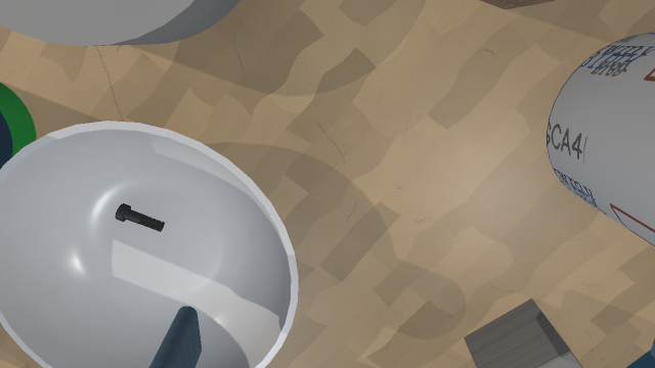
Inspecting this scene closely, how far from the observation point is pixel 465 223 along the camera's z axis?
0.665 ft

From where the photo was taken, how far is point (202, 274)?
0.210 meters

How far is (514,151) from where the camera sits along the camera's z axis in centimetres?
19.2

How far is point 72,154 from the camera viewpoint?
174 millimetres

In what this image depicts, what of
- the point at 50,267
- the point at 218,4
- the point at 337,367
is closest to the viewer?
the point at 218,4

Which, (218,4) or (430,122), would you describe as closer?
(218,4)

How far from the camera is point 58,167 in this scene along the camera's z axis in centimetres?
17.7

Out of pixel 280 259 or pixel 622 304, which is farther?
pixel 622 304

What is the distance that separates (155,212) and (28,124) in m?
0.065

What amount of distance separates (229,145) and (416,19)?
95 millimetres

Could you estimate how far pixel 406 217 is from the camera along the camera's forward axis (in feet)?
0.664

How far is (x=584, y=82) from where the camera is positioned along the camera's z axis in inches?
6.50

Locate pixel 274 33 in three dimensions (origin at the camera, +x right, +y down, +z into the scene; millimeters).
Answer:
(-22, -62, 178)

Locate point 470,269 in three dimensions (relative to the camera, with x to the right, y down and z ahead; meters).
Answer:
(0.069, 0.041, 0.210)

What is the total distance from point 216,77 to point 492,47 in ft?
0.378

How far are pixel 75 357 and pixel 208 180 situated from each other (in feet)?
0.337

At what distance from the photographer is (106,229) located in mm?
203
